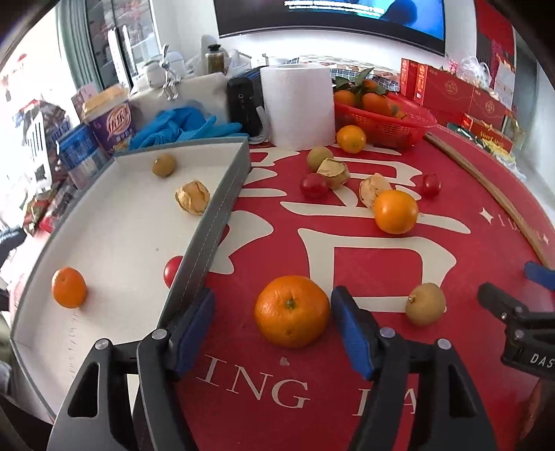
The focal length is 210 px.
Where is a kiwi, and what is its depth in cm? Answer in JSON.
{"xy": [426, 304], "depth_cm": 9.0}
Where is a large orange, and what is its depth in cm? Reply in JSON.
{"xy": [291, 311], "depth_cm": 9.4}
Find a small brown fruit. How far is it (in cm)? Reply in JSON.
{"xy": [164, 165], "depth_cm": 21.1}
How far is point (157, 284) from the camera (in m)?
0.136
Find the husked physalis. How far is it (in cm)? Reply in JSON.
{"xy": [193, 197], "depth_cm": 16.1}
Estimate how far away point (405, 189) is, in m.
0.179
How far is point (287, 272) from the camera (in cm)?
13.7
